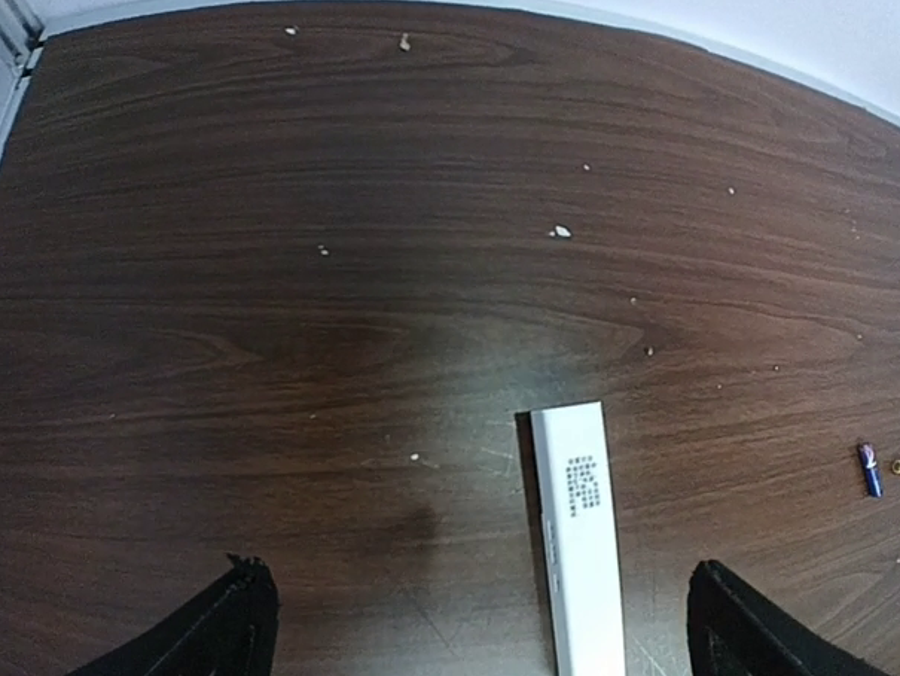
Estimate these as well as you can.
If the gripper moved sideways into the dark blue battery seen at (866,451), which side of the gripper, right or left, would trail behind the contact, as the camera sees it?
left
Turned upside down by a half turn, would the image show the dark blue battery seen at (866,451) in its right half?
no
